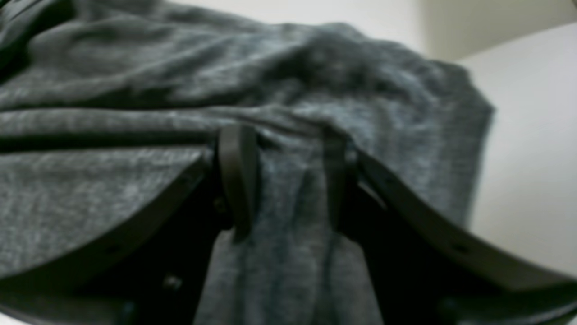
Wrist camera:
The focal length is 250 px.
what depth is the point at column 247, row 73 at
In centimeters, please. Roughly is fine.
12 centimeters.

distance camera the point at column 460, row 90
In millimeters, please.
I'd estimate 124 millimeters.

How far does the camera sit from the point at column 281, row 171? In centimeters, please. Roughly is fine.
About 11 centimeters.

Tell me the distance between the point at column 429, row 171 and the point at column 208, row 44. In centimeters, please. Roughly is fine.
It's about 12 centimeters.

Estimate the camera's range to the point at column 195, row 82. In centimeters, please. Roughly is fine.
I'd estimate 12 centimeters.

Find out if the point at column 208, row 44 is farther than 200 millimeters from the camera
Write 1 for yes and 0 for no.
0

